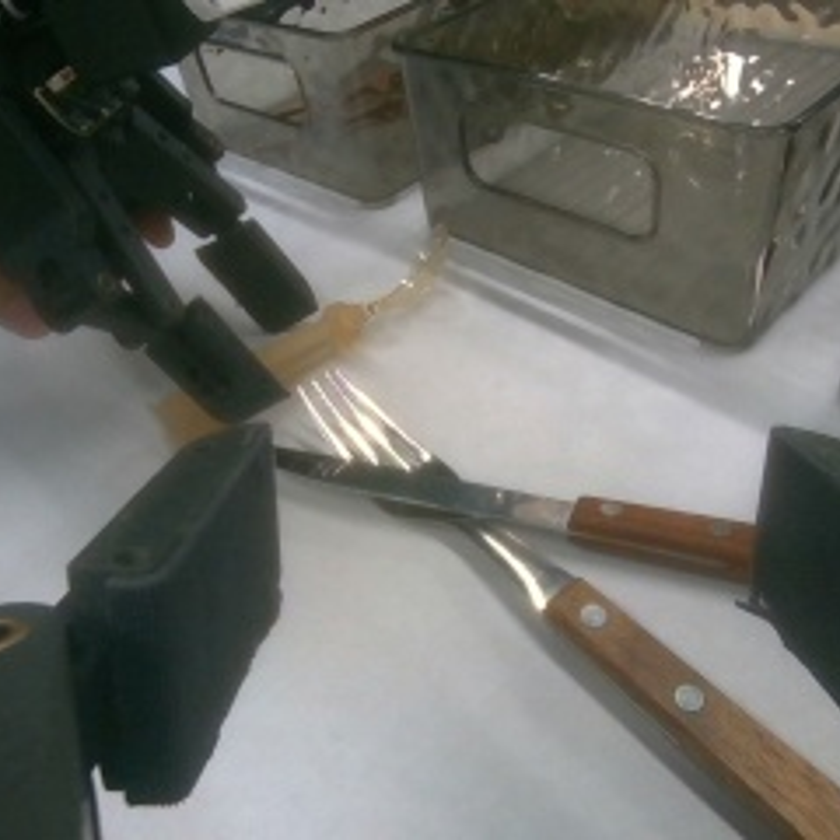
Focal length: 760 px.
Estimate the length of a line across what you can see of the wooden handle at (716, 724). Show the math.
True span ≈ 1.4 cm
Edge pixels: (691, 755), (733, 704)
Span in the image = √((733 - 691)² + (755 - 704)²) = 66 px
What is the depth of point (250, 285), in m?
0.277
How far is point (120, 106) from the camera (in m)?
0.223
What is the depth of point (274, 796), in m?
0.167
